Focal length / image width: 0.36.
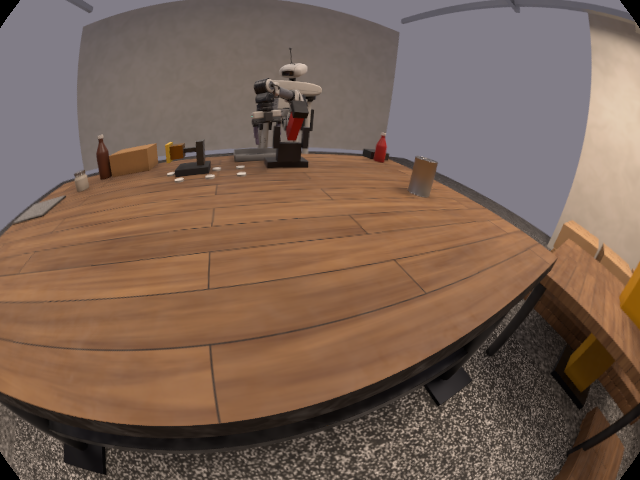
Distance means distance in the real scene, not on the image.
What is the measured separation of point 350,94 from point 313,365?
755.8 cm

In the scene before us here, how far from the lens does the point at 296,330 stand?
0.901 feet

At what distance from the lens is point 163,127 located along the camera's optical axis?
474.0 centimetres

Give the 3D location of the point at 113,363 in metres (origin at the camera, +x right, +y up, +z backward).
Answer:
(-0.252, -0.151, -0.172)

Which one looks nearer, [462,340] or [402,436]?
[462,340]

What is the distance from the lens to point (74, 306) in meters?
0.212

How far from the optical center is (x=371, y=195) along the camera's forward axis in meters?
0.739

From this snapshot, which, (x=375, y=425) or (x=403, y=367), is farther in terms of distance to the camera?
(x=375, y=425)

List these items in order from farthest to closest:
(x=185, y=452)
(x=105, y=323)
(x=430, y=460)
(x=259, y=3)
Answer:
1. (x=259, y=3)
2. (x=430, y=460)
3. (x=185, y=452)
4. (x=105, y=323)

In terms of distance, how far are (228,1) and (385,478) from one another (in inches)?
325.54

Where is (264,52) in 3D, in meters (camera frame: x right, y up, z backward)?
(-1.492, 5.039, -4.663)

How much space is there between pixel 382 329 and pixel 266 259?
0.734ft

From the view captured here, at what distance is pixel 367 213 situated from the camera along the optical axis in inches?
23.91

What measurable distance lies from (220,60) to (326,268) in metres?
6.733

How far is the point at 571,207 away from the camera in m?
2.139

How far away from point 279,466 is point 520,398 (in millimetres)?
1379

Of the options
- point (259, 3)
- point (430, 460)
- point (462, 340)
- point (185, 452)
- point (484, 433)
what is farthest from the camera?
point (259, 3)

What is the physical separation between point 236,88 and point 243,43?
1341mm

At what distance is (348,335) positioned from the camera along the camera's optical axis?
0.902 ft

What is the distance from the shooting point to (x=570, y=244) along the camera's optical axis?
3.737 feet

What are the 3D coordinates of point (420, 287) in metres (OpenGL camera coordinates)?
(0.172, -0.081, -0.366)

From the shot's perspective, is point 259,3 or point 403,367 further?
point 259,3

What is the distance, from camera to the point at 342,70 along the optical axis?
221.28 inches
